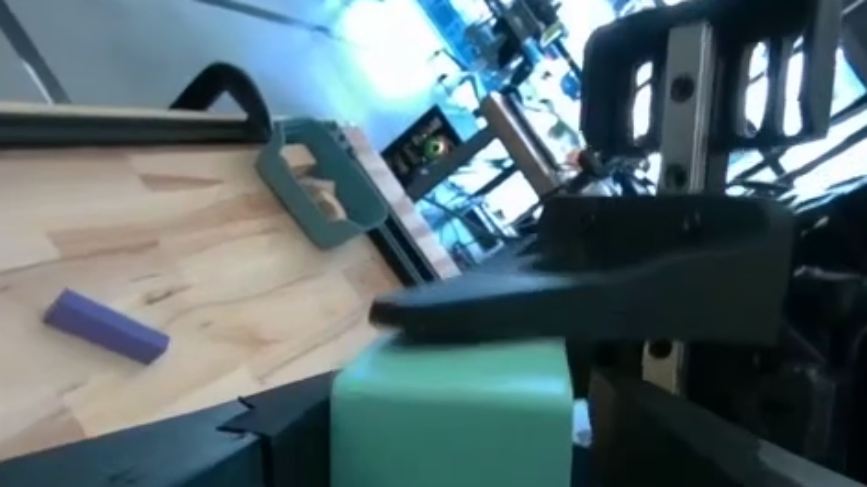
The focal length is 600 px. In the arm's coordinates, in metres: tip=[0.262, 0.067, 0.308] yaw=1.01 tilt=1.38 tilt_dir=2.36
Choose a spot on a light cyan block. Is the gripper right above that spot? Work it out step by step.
Light cyan block: at (449, 478)
Where the gripper would land: (481, 395)
Gap right in the image ~ -0.012 m
Gap up in the image ~ -0.025 m
Image right, in the arm's axes = (cos(yaw), sin(yaw)) = (cos(1.01), sin(1.01)) = (0.532, 0.847)
Image up, in the arm's axes = (-sin(yaw), cos(yaw)) = (-0.847, 0.532)
Move = gap right * image right + gap up * image up = -0.012 * (0.532, 0.847) + (-0.025) * (-0.847, 0.532) = (0.015, -0.023) m
Target = tip + move = (0.262, 0.067) + (0.015, -0.023) = (0.277, 0.044) m
Length of the move = sqrt(0.015**2 + (-0.023)**2) = 0.027 m
Lined up (within 0.02 m)? 0.027 >= 0.02, so no
